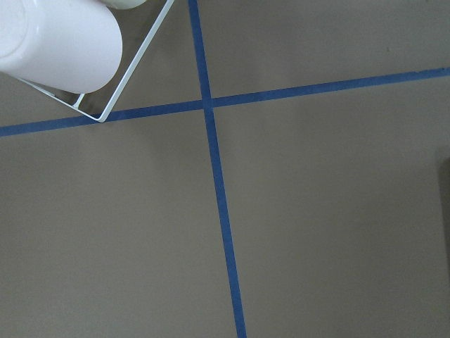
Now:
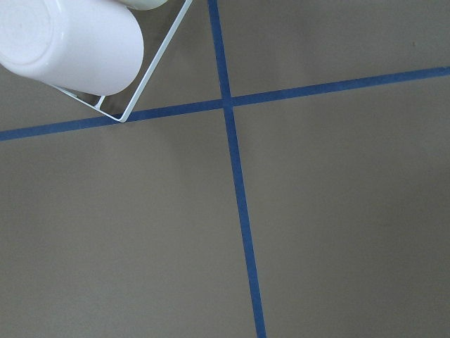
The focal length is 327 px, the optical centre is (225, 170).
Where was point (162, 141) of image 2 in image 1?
[141, 141]
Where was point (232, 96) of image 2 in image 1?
[212, 97]
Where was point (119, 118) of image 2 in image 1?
[97, 118]
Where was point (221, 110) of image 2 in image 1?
[202, 110]
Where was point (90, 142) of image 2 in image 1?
[68, 142]
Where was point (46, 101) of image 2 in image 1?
[23, 99]
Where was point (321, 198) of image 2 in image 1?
[300, 199]
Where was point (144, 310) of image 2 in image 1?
[122, 312]
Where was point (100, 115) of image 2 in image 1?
[78, 114]
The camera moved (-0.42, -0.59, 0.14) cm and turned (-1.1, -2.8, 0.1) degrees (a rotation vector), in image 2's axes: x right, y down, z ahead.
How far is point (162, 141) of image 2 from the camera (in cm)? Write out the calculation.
Same point in image 1: (141, 141)
Lens distortion: small
Without the rotation = (141, 141) rotated by (1.1, 2.8, -0.1) degrees = (158, 135)
Parallax in y = 135 − 141 = -6 px, too small to triangulate
Estimated depth ≈ 34.5 cm
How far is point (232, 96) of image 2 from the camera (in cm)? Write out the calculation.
Same point in image 1: (212, 97)
Lens distortion: small
Without the rotation = (212, 97) rotated by (1.1, 2.8, -0.1) degrees = (228, 90)
Parallax in y = 90 − 96 = -6 px, too small to triangulate
Estimated depth ≈ 34.5 cm
